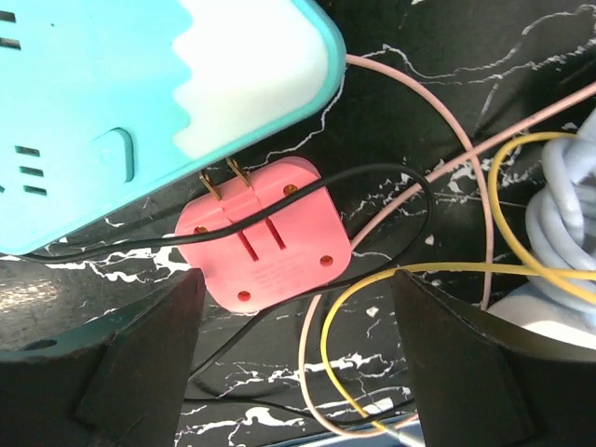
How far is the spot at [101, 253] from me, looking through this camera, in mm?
164mm
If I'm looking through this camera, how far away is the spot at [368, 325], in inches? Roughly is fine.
8in
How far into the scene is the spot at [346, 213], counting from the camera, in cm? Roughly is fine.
17cm
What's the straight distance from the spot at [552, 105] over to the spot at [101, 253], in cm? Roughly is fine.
20cm
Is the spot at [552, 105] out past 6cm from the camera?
Yes
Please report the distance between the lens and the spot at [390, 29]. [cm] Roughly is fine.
13cm
